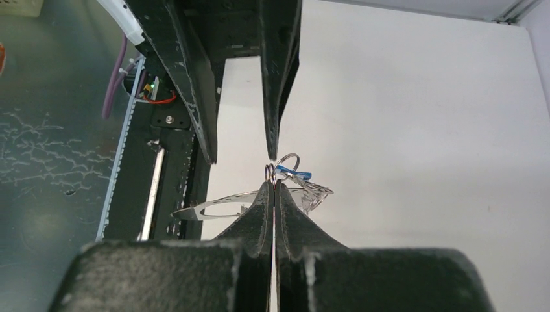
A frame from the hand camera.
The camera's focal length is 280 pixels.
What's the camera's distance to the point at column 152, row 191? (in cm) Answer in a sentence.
The photo places the point at column 152, row 191 at a depth of 46.9 cm.

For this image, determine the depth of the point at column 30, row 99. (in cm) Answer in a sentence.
From the viewpoint of this photo, the point at column 30, row 99 is 49.5 cm away.

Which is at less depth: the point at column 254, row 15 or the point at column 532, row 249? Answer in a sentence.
In this photo, of the point at column 254, row 15 and the point at column 532, row 249, the one closer to the camera is the point at column 254, row 15.

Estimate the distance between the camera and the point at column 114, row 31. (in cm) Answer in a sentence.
From where the picture was taken, the point at column 114, row 31 is about 55.4 cm away.

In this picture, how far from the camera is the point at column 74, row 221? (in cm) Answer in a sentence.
The camera sees the point at column 74, row 221 at a depth of 44.3 cm.

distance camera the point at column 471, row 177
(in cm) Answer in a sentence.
Along the camera's viewing axis, the point at column 471, row 177 is 53.8 cm out.

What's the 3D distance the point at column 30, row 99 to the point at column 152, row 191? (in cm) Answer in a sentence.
In the real scene, the point at column 30, row 99 and the point at column 152, row 191 are separated by 28.3 cm, point to point.

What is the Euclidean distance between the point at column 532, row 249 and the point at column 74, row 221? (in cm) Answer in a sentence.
As the crow flies, the point at column 532, row 249 to the point at column 74, row 221 is 79.7 cm.

